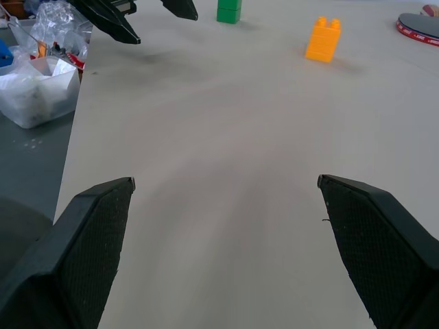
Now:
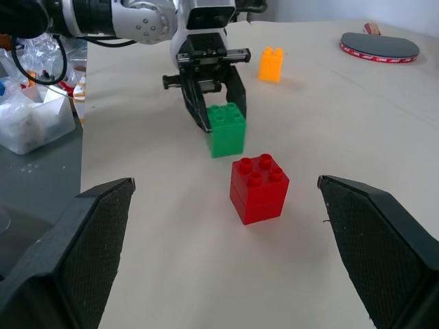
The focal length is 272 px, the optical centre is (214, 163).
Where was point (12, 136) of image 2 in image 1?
[17, 108]
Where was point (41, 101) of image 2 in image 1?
[50, 74]
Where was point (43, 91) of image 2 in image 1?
[52, 64]
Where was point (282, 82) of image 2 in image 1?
[335, 62]
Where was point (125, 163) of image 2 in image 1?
[129, 150]
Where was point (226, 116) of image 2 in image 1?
moved
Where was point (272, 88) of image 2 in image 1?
[324, 68]
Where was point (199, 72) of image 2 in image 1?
moved
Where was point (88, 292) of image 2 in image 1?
on the gripper
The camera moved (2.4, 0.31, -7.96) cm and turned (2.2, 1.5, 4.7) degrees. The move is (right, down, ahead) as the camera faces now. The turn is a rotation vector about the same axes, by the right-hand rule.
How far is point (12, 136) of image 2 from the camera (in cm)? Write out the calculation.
In image 1: (17, 108)
Lens distortion: small
With the camera's turn undone = (17, 108) rotated by (-2.2, -1.5, -4.7) degrees = (4, 135)
Shift in x = 4 - 12 = -8 px, too small to triangulate
Depth ≈ 121.9 cm
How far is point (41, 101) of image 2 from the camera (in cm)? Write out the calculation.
In image 1: (50, 74)
Lens distortion: small
With the camera's turn undone = (50, 74) rotated by (-2.2, -1.5, -4.7) degrees = (36, 98)
Shift in x = 36 - 41 = -5 px, too small to triangulate
Depth ≈ 134.3 cm
